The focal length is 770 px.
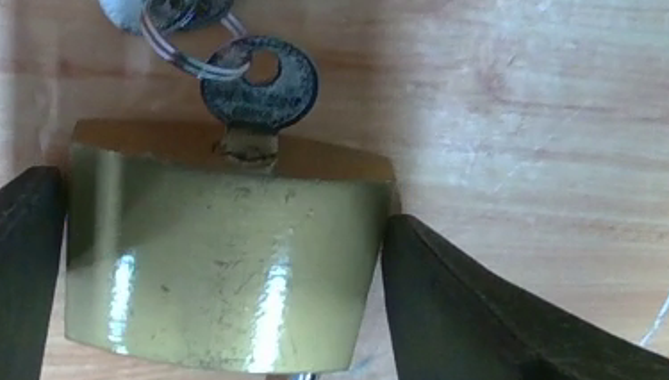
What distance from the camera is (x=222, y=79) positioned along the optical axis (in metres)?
0.13

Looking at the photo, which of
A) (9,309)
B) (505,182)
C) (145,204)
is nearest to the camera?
(9,309)

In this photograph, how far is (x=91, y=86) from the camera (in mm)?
134

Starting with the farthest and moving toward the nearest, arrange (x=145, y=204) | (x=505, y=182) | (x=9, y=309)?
(x=505, y=182)
(x=145, y=204)
(x=9, y=309)

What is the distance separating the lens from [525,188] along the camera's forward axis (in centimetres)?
15.2

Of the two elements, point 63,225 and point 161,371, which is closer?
point 63,225

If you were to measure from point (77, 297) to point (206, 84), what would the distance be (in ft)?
0.14

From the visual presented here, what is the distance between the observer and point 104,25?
0.13 metres

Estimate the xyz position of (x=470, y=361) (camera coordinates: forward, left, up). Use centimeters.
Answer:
(9.6, -1.6, -2.0)

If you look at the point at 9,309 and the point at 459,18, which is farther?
the point at 459,18

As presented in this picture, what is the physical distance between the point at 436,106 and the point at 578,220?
3.9 centimetres

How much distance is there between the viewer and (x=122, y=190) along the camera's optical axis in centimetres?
12.5

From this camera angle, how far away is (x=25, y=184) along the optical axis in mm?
124

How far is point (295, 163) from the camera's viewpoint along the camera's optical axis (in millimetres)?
130

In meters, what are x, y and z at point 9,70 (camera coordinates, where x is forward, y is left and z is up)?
(0.130, 0.058, 0.021)

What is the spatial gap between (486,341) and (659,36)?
7.5cm

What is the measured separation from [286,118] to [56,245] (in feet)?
0.15

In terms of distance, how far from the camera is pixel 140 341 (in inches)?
5.21

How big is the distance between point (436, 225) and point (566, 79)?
0.04 meters

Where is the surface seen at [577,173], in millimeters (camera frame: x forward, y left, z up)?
(151, -45, 3)

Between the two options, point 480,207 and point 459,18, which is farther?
point 480,207

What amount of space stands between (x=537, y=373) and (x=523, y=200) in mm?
80

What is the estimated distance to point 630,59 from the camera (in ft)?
0.46
